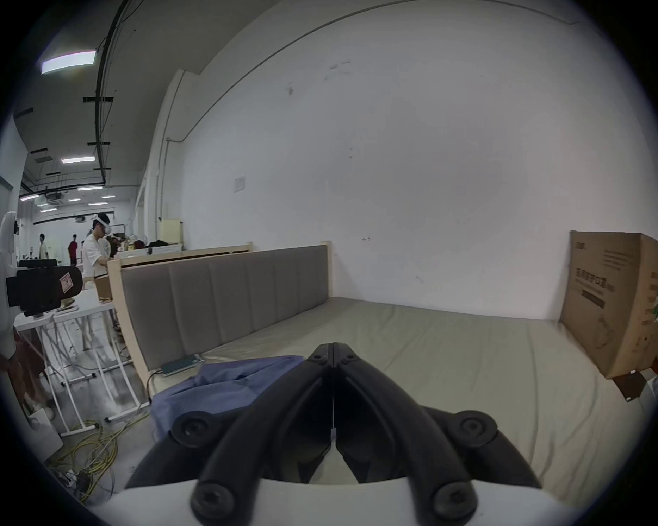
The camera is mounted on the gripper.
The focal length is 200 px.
**Question:** depth from camera for the point at (235,172)
1. 1.90 metres
2. 3.41 metres
**Answer:** 1

**Question:** Give me the range from the camera to the point at (271,144).
1. 1.56 metres
2. 3.20 metres
**Answer:** 1

**Question:** How far from the camera would you say the point at (301,276) is?
1. 1.58 metres
2. 1.08 metres
3. 2.31 metres
**Answer:** 2

